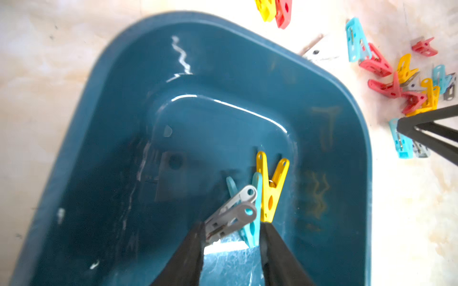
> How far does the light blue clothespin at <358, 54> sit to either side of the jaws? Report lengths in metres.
Right: 0.17 m.
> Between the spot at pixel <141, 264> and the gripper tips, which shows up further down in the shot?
The spot at pixel <141, 264>.
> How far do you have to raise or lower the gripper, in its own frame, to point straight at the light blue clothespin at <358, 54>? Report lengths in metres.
Up: 0.09 m.
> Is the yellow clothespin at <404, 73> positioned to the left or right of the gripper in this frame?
Right.
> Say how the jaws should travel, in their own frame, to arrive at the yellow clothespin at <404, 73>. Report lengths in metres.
Right: 0.26 m; up: 0.07 m; forward: 0.20 m.
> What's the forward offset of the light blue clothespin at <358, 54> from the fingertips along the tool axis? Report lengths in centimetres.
17 cm.
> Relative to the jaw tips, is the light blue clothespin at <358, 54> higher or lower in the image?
Higher.
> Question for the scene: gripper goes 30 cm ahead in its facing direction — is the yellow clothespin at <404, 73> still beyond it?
No.
